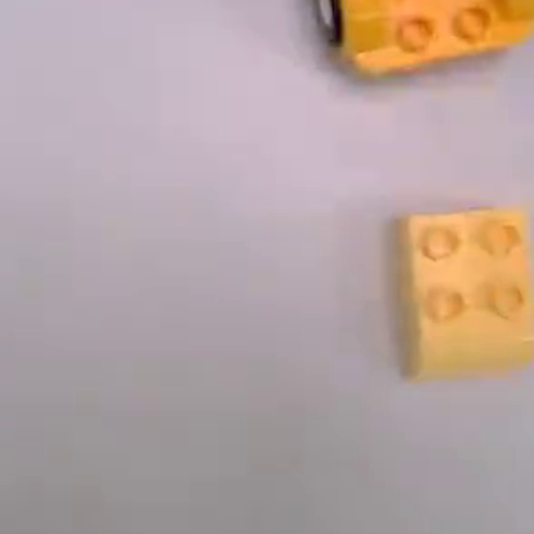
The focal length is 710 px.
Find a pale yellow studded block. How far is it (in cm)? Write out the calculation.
Position in the image: (471, 309)
Edges: (462, 214), (472, 375)
Size in pixels = sqrt((472 - 462)**2 + (375 - 214)**2) = 161 px
Physical size ~ 4.5 cm
Depth = focal length * physical size / size in pixels = 710 * 4.5 / 161 = 19.8 cm
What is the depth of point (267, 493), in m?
0.212
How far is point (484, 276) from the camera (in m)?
0.193
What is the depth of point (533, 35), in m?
0.213
